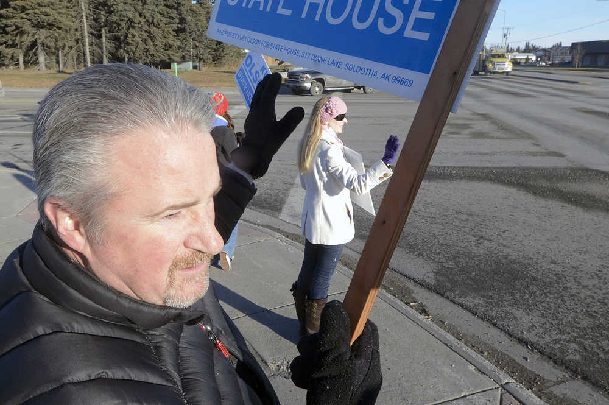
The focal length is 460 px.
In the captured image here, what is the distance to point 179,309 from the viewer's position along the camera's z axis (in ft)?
3.77

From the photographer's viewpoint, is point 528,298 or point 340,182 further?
point 528,298

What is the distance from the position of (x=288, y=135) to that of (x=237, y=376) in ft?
3.19

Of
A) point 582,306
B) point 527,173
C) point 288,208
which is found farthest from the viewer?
point 527,173

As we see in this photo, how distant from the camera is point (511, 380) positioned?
3.21 metres

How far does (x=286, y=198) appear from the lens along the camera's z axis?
7.27 meters

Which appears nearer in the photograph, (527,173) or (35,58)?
(527,173)

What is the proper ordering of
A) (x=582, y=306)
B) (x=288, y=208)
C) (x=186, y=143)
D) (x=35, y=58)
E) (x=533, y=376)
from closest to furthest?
(x=186, y=143), (x=533, y=376), (x=582, y=306), (x=288, y=208), (x=35, y=58)

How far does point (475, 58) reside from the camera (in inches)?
39.9

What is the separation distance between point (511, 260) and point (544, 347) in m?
1.61

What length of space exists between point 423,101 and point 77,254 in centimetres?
91

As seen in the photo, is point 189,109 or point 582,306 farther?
point 582,306

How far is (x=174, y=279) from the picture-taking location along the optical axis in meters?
1.15

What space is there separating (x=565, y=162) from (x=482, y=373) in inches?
314

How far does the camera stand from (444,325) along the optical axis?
3.98 meters

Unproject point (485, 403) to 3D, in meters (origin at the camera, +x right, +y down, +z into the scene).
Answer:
(1.16, 1.29, 2.96)

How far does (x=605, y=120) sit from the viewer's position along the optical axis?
15.1 m

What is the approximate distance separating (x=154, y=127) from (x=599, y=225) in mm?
6855

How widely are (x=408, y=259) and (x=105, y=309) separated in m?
4.48

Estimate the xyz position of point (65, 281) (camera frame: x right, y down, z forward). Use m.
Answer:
(-0.54, 0.18, 1.04)

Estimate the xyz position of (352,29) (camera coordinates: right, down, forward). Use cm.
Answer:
(14, -51, 135)

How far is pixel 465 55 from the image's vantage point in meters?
1.03

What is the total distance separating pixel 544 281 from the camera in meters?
4.71
